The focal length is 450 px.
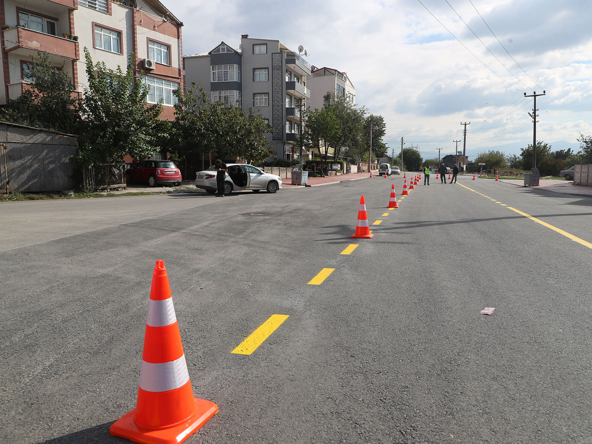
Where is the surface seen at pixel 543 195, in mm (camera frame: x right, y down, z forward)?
(12918, -1375, 22986)

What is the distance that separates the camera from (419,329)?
152 inches

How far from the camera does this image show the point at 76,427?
2485mm

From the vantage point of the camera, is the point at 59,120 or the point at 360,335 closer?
the point at 360,335

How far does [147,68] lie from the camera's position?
31515mm

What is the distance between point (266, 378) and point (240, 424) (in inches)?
21.1

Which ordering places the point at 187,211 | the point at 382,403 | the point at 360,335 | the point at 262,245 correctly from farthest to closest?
1. the point at 187,211
2. the point at 262,245
3. the point at 360,335
4. the point at 382,403

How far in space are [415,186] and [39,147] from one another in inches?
910

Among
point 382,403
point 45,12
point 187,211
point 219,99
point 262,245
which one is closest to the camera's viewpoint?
point 382,403

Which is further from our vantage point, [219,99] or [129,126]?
[219,99]

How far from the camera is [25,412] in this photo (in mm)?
2643

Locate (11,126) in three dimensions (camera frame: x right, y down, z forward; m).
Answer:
(-12.11, -4.06, 19.32)

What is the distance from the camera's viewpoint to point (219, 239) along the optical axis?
877 cm

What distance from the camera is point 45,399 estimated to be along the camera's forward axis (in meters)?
2.78

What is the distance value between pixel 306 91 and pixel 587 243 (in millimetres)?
56209

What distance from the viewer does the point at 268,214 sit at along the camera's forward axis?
43.4ft

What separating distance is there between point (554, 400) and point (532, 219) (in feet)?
34.2

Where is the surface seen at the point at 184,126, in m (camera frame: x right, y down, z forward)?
(-7.40, -6.37, 29.88)

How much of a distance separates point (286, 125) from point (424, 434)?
179 ft

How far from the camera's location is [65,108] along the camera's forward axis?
911 inches

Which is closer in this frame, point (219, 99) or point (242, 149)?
point (242, 149)

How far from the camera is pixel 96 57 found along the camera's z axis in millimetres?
28917

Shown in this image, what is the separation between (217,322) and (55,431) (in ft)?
5.85
